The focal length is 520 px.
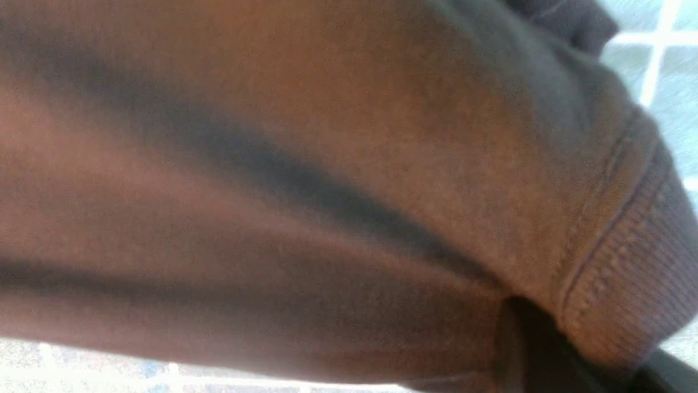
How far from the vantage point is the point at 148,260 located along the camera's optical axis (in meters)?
0.143

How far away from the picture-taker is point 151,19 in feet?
0.387

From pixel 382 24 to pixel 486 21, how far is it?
0.91 inches

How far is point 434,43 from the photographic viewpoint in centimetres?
11.3

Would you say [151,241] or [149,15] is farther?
[151,241]

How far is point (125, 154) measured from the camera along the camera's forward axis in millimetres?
131

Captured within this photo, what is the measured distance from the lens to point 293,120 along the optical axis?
0.126m

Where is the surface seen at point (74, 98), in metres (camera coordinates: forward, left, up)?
(0.126, 0.066, 0.023)

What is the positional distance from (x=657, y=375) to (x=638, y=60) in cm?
8.5

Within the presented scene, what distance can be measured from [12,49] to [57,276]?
0.061 metres

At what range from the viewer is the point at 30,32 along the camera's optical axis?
121 millimetres

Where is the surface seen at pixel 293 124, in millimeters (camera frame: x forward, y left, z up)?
(126, 14, 18)

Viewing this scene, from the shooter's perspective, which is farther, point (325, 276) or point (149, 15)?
point (325, 276)

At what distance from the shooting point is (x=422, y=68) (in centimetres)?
11.5

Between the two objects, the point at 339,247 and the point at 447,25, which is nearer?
the point at 447,25

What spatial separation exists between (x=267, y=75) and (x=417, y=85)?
0.035 m

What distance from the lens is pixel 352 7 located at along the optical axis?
113 mm

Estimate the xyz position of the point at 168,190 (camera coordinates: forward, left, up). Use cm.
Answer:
(13.5, 4.7, 0.1)

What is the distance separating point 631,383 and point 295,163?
85 millimetres

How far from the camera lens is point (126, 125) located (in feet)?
0.421

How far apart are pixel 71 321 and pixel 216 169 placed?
6.6 cm
